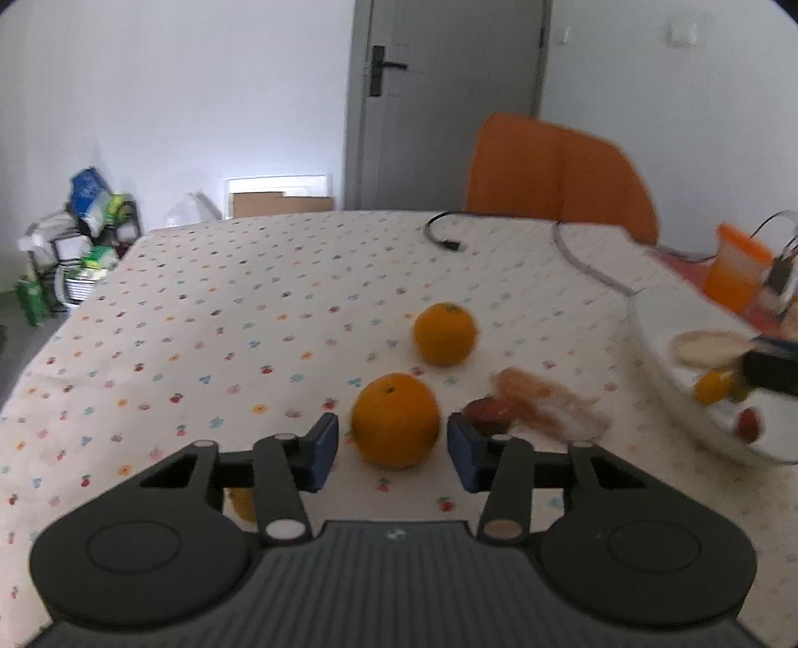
Query: Judging by the image, how wide do you think the orange at <394, 412> is in cm? Answer in JSON.
Result: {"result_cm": 3.8}
Query: Is the orange at <394, 412> or is the white plate at <661, 313> the farther one from the camera? Answer in JSON.
Result: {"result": "white plate"}
